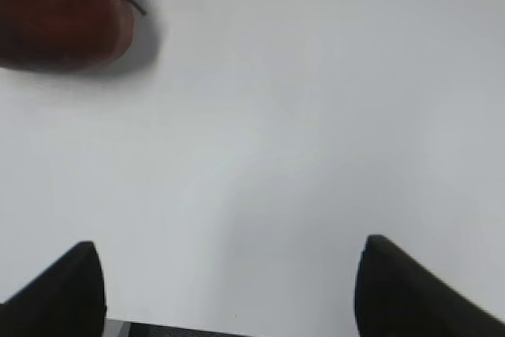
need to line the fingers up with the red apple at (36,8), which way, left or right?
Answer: left
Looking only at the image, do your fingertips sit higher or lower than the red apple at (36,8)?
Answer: lower
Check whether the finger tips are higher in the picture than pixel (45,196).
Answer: no
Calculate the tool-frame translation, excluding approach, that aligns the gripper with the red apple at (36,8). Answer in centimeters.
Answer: left: 7.8 cm, then up: 5.3 cm
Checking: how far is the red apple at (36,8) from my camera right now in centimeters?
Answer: 19.9 cm
